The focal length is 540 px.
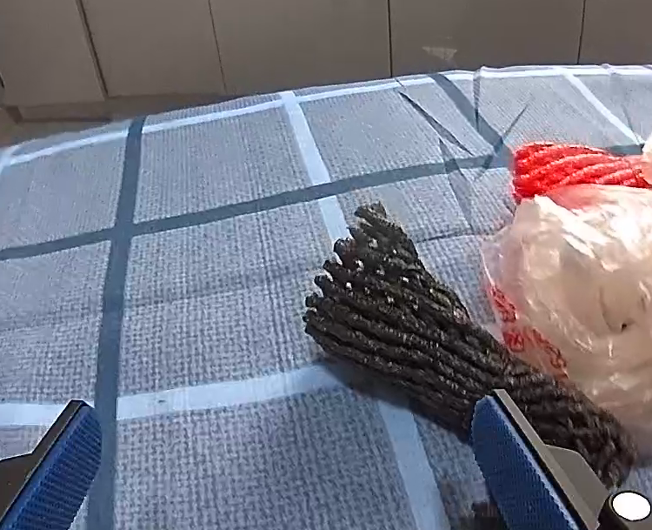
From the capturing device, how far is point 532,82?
1.144 feet

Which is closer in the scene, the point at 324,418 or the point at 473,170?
the point at 324,418

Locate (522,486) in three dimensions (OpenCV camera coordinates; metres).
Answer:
(0.037, 0.041, 0.090)

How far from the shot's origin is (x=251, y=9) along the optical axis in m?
1.143

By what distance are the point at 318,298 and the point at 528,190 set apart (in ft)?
0.336

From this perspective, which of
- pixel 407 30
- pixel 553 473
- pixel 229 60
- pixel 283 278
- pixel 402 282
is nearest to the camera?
pixel 553 473

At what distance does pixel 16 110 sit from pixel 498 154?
1.719 m

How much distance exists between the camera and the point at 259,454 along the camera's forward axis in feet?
0.560

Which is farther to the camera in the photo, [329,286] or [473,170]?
[473,170]

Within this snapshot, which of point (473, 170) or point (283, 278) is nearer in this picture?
point (283, 278)

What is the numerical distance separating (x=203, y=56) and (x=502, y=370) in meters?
1.289

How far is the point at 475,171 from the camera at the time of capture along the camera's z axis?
0.888 feet

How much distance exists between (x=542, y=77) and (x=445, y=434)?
0.958 ft

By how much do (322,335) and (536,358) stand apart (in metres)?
0.073

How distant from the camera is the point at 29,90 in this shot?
1.446 meters

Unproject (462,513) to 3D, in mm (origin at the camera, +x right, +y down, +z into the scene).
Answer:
(43, 75, 148)

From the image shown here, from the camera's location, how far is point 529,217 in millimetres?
162

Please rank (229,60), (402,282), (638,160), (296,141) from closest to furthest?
(402,282)
(638,160)
(296,141)
(229,60)

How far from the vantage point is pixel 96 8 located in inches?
47.65

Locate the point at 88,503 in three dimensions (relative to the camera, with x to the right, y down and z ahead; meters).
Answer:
(-0.079, 0.081, 0.157)

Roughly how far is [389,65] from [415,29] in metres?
0.112

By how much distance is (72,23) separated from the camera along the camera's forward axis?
124.9cm

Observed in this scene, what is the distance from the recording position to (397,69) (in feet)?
3.837
